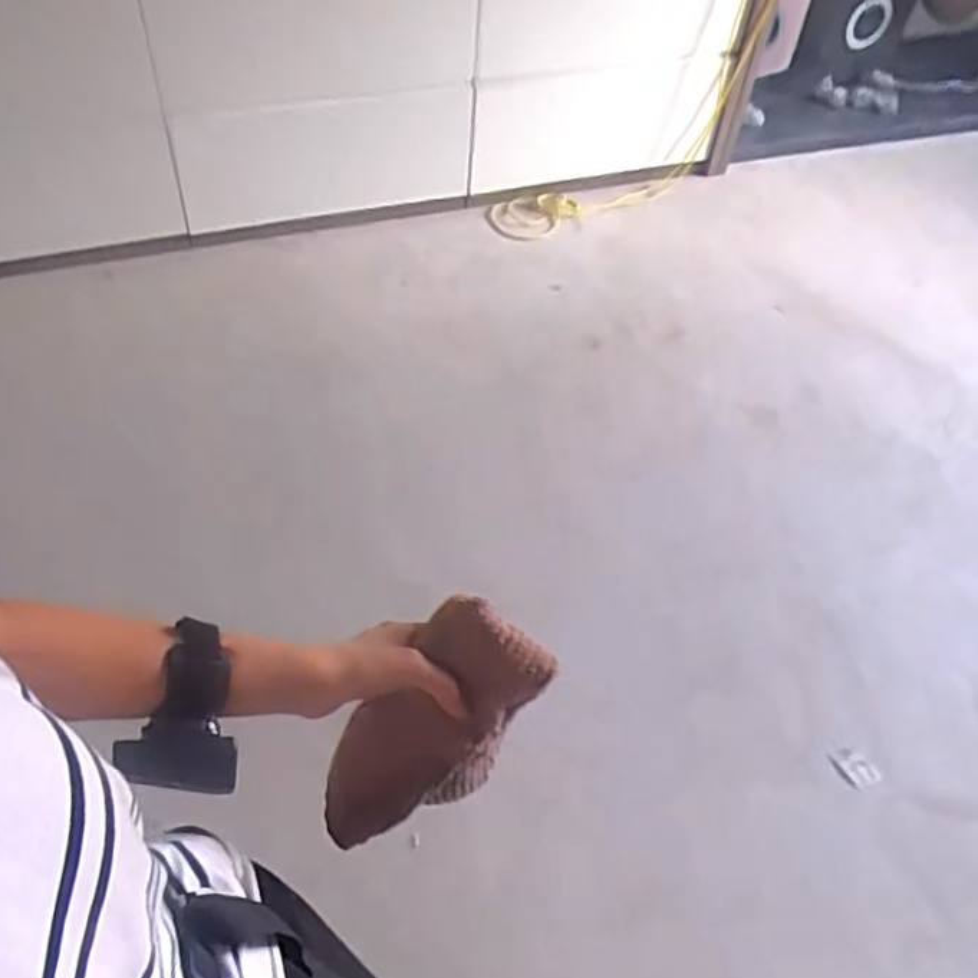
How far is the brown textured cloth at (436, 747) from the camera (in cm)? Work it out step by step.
Edge pixels: (509, 624), (343, 850)
Real size ≈ 19.8 cm
Size in pixels = √((509 − 343)² + (850 − 624)²) = 280 px
Focal length ≈ 800 px
Distance = focal length × real size ÷ size in pixels = 800 × 19.8 ÷ 280 = 56.6 cm
